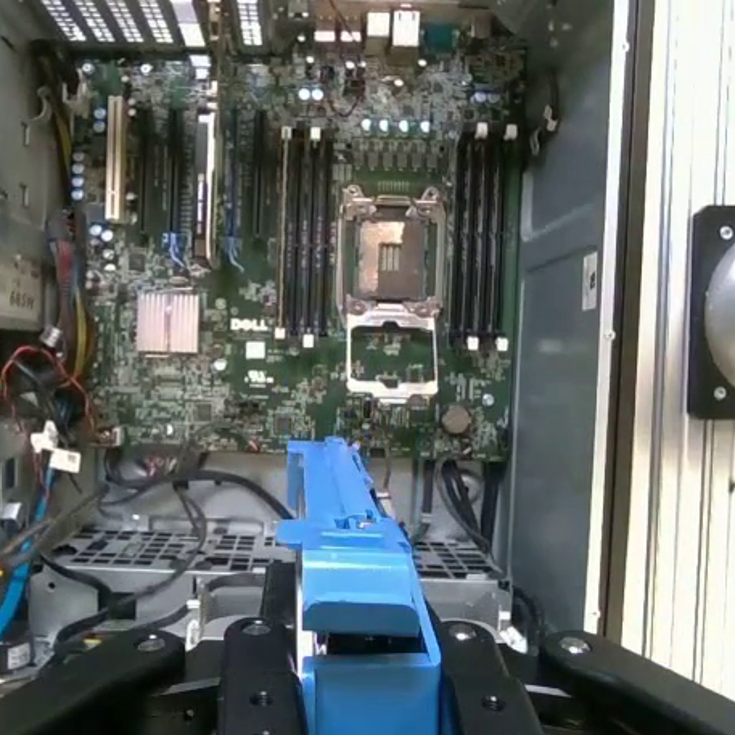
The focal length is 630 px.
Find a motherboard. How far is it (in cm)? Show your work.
Location: (304, 242)
Endpoints: (85, 226), (515, 242)
Apparent span = √((515 - 85)² + (242 - 226)²) = 430 px
Physical span ≈ 30.9 cm
Depth = focal length · physical span / apparent span = 630 · 30.9 / 430 = 45.3 cm
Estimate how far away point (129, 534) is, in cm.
46.0
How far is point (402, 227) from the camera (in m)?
0.449
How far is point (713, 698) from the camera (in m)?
0.086
